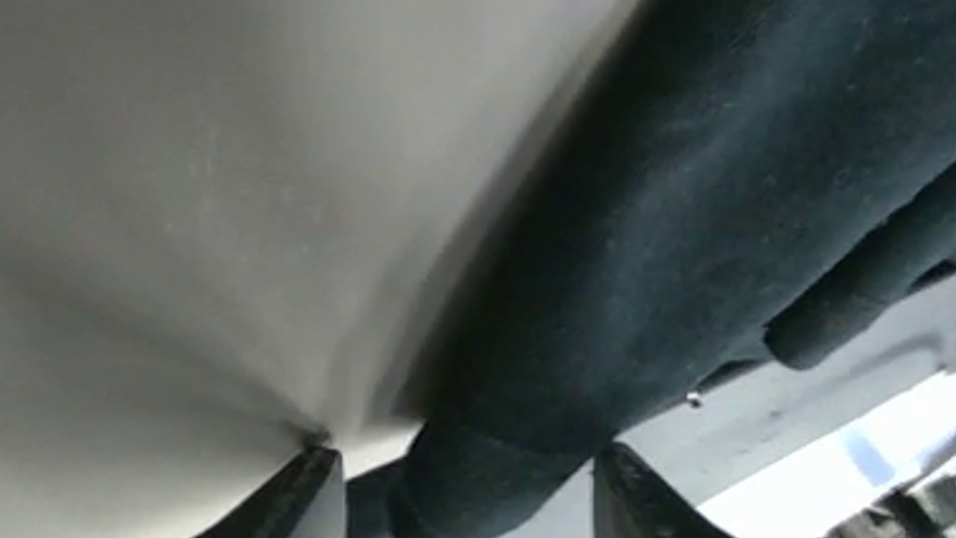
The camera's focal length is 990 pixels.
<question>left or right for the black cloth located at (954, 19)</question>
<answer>right</answer>
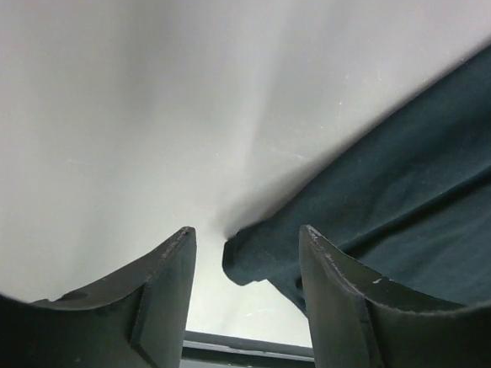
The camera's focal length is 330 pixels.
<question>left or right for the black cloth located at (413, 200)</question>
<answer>right</answer>
